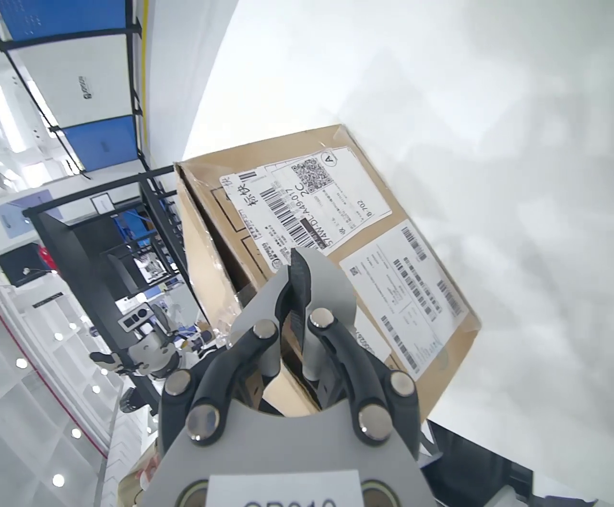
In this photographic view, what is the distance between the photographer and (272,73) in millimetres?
263

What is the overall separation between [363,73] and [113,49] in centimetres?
305.8

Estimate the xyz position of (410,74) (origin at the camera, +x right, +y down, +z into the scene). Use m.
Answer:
(0.084, -0.136, 0.163)

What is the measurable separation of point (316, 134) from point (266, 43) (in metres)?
0.15

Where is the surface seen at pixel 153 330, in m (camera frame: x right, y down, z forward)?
(-0.271, 0.140, 0.430)

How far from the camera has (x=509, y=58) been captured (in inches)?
4.72

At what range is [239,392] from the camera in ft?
0.23

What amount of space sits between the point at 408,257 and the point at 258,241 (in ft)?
0.42

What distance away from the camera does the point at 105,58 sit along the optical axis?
1.97m

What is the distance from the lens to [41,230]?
63.9 centimetres

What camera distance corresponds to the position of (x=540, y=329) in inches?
6.66

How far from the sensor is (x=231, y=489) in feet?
0.15

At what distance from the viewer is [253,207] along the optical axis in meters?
0.15

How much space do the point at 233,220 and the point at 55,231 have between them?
96.8 centimetres

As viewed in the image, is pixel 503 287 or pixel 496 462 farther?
pixel 496 462

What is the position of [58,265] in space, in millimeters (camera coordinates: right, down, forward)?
(-719, 27, 660)

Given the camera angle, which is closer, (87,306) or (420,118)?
(420,118)

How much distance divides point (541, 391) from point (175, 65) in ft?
8.43

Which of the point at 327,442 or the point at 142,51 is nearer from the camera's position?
the point at 327,442

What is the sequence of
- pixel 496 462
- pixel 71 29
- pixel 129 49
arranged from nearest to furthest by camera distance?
1. pixel 496 462
2. pixel 71 29
3. pixel 129 49

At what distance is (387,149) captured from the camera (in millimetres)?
206

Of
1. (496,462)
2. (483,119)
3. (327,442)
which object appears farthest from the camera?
(496,462)

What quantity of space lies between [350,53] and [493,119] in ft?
0.42
